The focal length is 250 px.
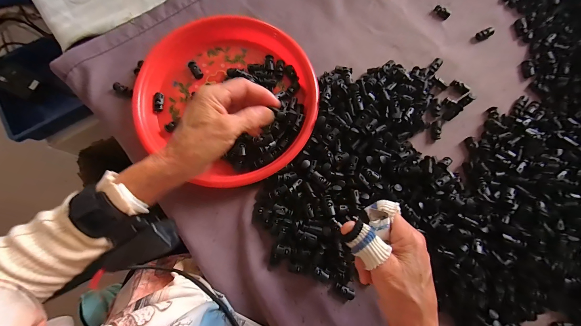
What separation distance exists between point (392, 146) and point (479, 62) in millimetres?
223

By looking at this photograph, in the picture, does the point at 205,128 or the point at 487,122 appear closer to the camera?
the point at 205,128

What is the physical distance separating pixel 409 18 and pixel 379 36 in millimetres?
61

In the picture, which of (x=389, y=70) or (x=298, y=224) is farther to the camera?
(x=389, y=70)

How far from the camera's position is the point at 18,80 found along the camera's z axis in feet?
2.173

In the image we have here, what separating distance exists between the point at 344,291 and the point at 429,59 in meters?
0.373

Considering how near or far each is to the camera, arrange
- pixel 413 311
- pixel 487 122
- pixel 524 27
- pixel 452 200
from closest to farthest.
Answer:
pixel 413 311 < pixel 452 200 < pixel 487 122 < pixel 524 27

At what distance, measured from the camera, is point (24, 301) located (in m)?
0.196

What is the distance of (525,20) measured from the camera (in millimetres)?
421

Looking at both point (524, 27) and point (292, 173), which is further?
point (524, 27)

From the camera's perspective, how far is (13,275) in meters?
0.212

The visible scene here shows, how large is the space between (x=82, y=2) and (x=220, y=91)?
1.261 ft

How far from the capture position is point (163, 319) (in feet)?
0.876

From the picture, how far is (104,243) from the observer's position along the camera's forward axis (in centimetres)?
24.9

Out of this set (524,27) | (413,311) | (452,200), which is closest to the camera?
(413,311)

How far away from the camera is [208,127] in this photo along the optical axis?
9.12 inches

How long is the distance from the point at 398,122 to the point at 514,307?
0.272 metres

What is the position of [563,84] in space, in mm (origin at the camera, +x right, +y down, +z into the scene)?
(417, -119, 385)

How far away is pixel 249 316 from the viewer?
326 millimetres

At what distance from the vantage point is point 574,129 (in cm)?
35.8

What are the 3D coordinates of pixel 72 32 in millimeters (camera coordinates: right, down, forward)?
(-350, -210, 405)

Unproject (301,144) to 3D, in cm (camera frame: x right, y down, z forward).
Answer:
(1.5, -2.6, 34.9)

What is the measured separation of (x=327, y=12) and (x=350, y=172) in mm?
274
